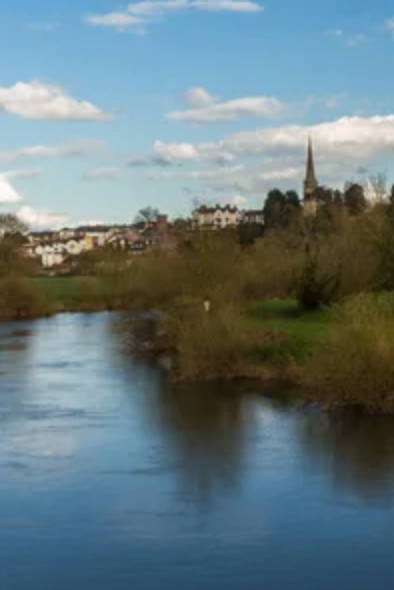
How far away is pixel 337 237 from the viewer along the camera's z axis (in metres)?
54.0

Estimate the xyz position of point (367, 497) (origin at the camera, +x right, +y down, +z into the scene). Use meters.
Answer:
(3.44, 4.07, 22.31)

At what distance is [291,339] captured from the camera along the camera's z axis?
4089cm

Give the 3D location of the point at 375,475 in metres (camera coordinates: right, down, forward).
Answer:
(3.88, 3.92, 24.03)

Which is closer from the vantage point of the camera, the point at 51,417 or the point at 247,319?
the point at 51,417

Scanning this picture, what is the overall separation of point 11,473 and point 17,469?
0.43m

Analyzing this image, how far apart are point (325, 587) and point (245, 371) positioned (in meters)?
23.3

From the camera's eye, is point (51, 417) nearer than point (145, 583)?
No

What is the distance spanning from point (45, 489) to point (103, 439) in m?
5.86

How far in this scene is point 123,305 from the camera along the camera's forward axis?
261ft

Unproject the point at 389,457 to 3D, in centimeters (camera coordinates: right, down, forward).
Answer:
(445, 375, 2552)

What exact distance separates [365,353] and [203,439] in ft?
19.9

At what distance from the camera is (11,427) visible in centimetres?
3098

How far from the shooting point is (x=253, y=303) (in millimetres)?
52966

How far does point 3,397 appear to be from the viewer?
36.9 meters

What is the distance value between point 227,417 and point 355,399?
3828mm

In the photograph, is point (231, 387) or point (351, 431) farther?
point (231, 387)

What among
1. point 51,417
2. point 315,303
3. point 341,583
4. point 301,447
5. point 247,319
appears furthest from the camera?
point 315,303

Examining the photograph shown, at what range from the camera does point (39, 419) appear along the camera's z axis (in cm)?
3232

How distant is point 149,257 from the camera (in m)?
71.0

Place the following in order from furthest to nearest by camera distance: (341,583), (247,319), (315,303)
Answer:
1. (315,303)
2. (247,319)
3. (341,583)

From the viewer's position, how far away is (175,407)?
3411 cm

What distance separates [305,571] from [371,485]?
6.01 m
